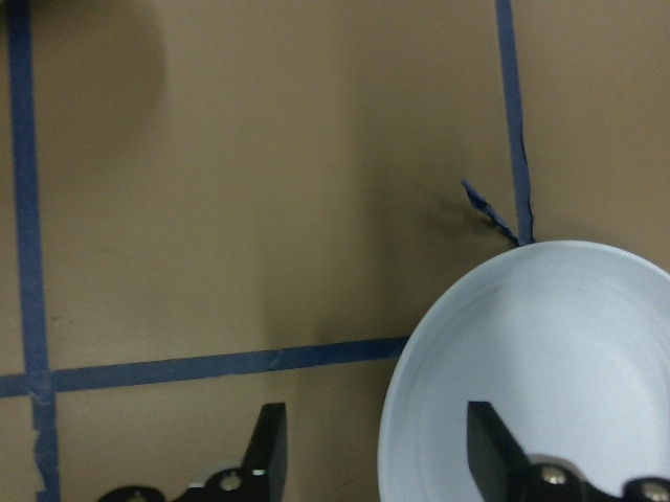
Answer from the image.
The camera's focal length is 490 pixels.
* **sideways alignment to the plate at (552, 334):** Right 0.101 meters.
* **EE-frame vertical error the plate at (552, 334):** Up 0.003 meters.
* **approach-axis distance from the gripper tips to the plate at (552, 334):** 0.100 meters.
